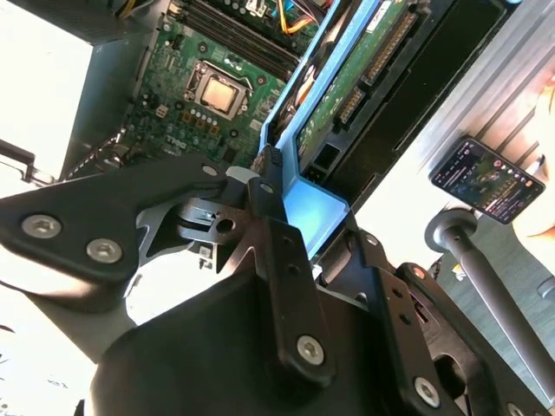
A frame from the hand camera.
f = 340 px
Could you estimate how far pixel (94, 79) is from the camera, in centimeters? 29.1 centimeters
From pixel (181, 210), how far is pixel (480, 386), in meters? 0.092 meters
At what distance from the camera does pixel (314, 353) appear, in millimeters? 64 millimeters
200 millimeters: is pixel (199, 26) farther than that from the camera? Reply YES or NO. YES
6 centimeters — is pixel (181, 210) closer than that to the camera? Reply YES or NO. NO
